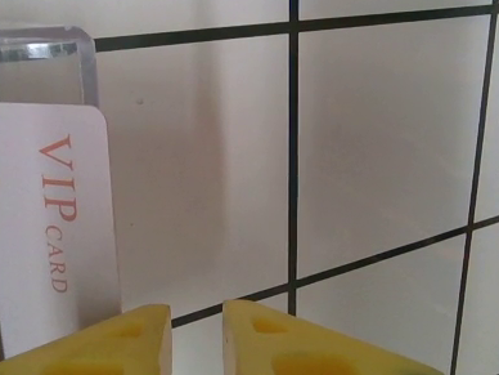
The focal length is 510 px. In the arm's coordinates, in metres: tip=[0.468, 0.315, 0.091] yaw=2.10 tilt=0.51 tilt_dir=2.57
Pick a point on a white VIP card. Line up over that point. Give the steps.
White VIP card: pixel (8, 187)
Spot straight below the gripper: (89, 204)
Error right in the image ≈ -0.027 m
Error up in the image ≈ 0.026 m
Image right, in the arm's axes = (cos(yaw), sin(yaw)) = (cos(2.10), sin(2.10)) = (-0.505, 0.863)
Image up, in the arm's axes = (-sin(yaw), cos(yaw)) = (-0.863, -0.505)
Move = error right × image right + error up × image up = -0.027 × (-0.505, 0.863) + 0.026 × (-0.863, -0.505) = (-0.009, -0.036) m
Target = tip + move = (0.468, 0.315) + (-0.009, -0.036) = (0.459, 0.279) m
Distance to move = √((-0.009)² + (-0.036)²) = 0.037 m
Lined up already (within 0.02 m)? 0.037 ≥ 0.02, so no
